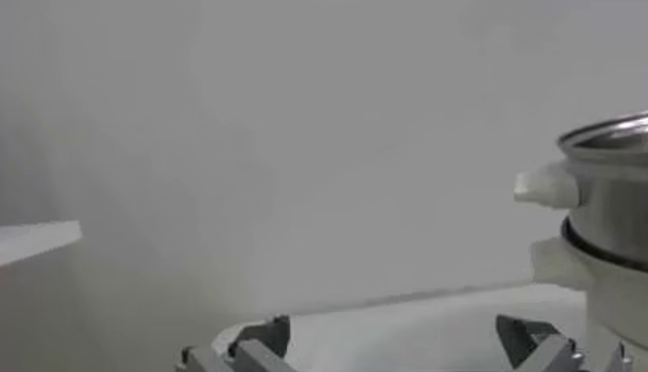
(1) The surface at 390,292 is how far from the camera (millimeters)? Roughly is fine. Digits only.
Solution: 726
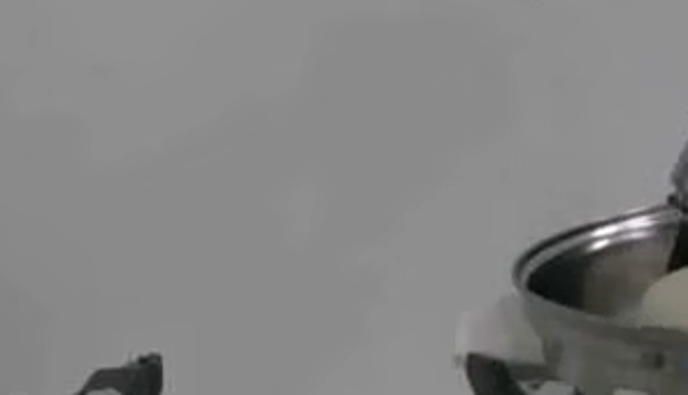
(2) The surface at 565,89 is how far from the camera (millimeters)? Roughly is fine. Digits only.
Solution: 694
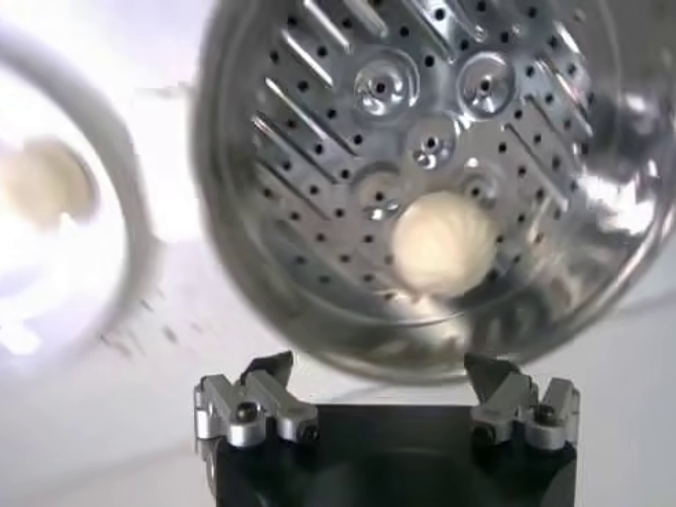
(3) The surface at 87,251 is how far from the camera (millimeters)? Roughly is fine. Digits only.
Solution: 456
